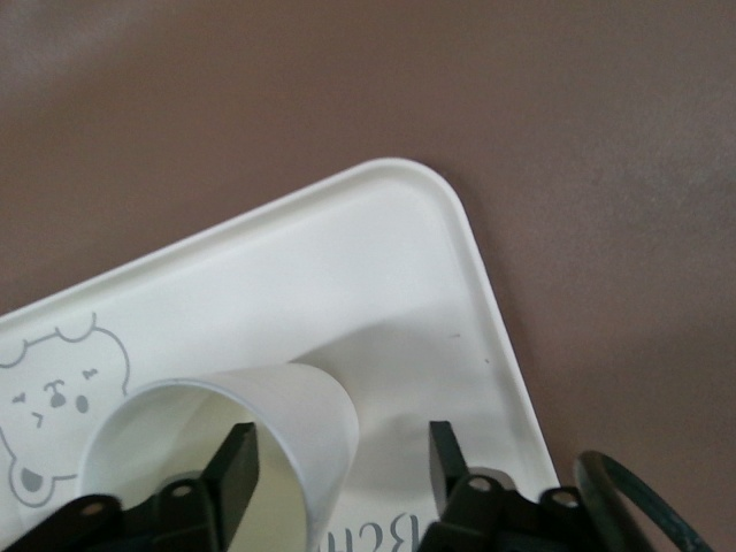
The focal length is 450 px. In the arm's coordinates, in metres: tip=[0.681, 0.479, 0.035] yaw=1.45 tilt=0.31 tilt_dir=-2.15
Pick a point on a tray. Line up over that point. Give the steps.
Tray: pixel (353, 276)
Going straight down, the gripper lands at: (341, 439)
Offset right in the picture ≈ -0.005 m (measured in the arm's xy plane; from this camera angle, the point appears right of the landing spot)
Offset up in the picture ≈ 0.062 m
Picture right, in the arm's axes = (cos(yaw), sin(yaw)) = (cos(1.45), sin(1.45)) = (0.121, 0.993)
Picture up, in the arm's axes = (-sin(yaw), cos(yaw)) = (-0.993, 0.121)
Move = offset right × picture right + offset up × picture up = -0.005 × (0.121, 0.993) + 0.062 × (-0.993, 0.121) = (-0.062, 0.003) m
Target = tip + move = (0.681, 0.479) + (-0.062, 0.003) = (0.619, 0.482) m
Distance to move = √((-0.062)² + 0.003²) = 0.062 m
Lined up to begin with (within 0.02 m)? 0.062 ≥ 0.02, so no
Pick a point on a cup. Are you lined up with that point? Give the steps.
Cup: pixel (162, 436)
Going straight down, the gripper lands at: (341, 439)
Offset right in the picture ≈ -0.066 m
Offset up in the picture ≈ 0.001 m
Picture right, in the arm's axes = (cos(yaw), sin(yaw)) = (cos(1.45), sin(1.45)) = (0.121, 0.993)
Picture up, in the arm's axes = (-sin(yaw), cos(yaw)) = (-0.993, 0.121)
Move = offset right × picture right + offset up × picture up = -0.066 × (0.121, 0.993) + 0.001 × (-0.993, 0.121) = (-0.009, -0.065) m
Target = tip + move = (0.681, 0.479) + (-0.009, -0.065) = (0.672, 0.414) m
Distance to move = √((-0.009)² + (-0.065)²) = 0.066 m
Lined up (within 0.02 m)? 0.066 ≥ 0.02, so no
